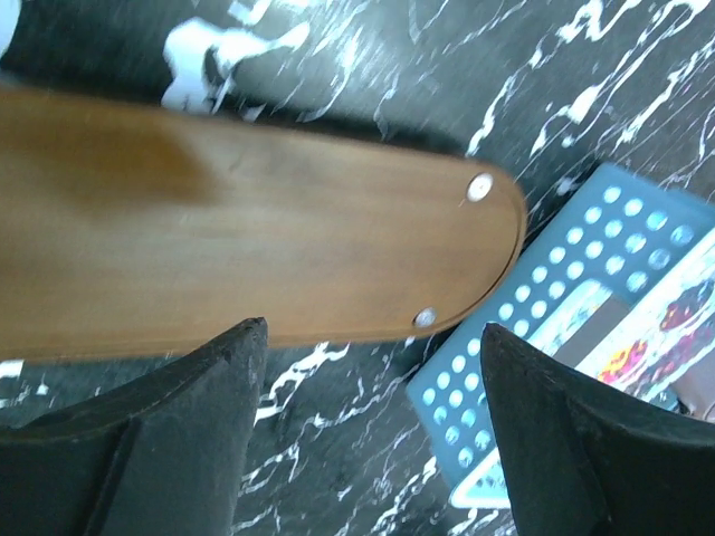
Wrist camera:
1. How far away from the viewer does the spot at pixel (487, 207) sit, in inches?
It's about 8.8 in away.
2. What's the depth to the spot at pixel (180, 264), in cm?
Around 18.3 cm.
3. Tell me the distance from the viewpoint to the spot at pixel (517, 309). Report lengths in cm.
The camera is 27.7 cm from the spot at pixel (517, 309).
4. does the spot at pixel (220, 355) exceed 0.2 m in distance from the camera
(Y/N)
N
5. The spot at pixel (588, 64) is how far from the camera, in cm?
The depth is 23.2 cm.
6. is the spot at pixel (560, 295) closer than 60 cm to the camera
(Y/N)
Y
